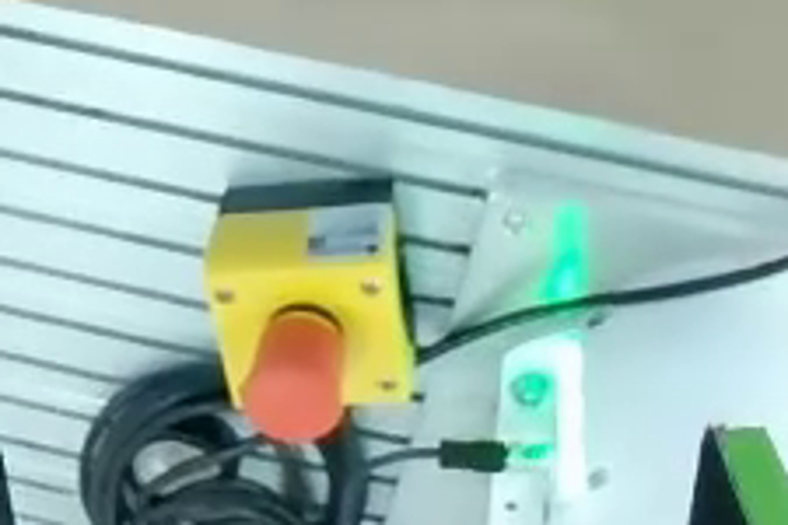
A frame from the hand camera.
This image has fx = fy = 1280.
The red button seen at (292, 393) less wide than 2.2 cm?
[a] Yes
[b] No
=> b
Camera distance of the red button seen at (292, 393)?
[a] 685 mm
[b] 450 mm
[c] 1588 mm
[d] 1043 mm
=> b
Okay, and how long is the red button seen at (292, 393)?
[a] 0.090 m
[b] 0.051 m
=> b
